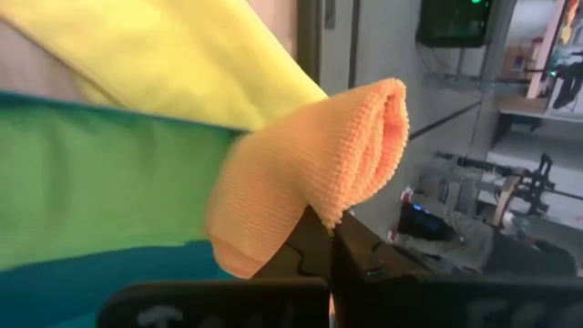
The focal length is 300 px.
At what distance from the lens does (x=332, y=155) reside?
10.1cm

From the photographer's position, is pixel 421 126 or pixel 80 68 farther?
pixel 421 126

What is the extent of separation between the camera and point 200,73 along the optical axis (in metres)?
0.243

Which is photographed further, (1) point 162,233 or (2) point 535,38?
(2) point 535,38

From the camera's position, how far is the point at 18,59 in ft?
0.550

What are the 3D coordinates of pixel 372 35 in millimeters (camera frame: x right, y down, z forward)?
(505, -817, 1862)

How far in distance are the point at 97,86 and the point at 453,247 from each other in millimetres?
3125

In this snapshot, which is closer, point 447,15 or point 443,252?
point 447,15

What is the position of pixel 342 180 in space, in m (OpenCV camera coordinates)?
(0.016, 0.005, 0.097)

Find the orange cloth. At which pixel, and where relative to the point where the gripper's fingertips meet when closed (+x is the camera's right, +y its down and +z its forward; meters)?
[310,164], offset (-0.004, -0.019, -0.004)

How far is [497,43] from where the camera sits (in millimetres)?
2213

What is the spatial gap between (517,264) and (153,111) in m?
3.163

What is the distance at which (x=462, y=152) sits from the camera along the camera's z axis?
4.052 meters

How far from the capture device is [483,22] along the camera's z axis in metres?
2.123

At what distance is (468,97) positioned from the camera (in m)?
3.644

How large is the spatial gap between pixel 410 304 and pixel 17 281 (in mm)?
255

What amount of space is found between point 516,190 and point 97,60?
341.9 cm

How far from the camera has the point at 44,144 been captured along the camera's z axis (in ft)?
0.592
